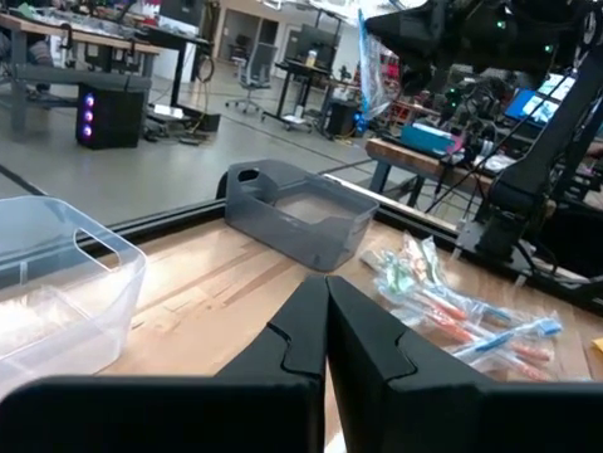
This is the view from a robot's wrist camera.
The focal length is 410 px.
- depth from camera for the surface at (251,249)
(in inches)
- 21.1 in
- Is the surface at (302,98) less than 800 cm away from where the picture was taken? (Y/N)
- Y
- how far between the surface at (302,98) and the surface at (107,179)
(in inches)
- 118.4 in
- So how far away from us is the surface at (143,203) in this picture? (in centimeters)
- 268.0 cm
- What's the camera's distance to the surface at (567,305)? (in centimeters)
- 66.3 cm
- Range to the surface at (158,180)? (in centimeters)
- 309.7 cm
